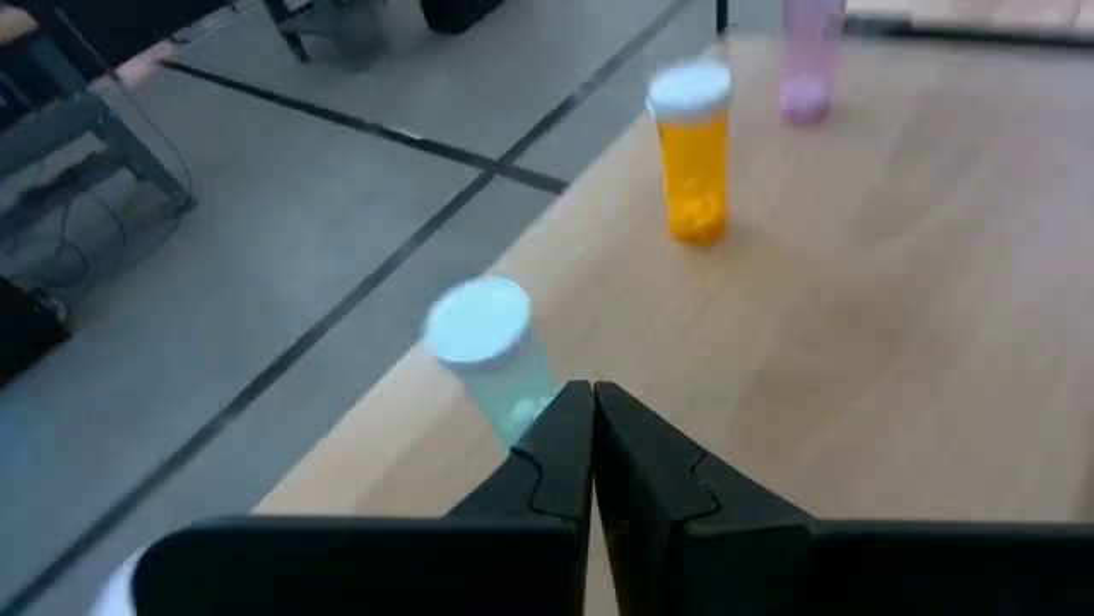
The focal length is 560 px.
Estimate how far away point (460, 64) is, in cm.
269.0
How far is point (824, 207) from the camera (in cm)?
21.3
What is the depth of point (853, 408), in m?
0.160
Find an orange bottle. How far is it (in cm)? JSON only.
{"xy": [689, 86], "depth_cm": 17.9}
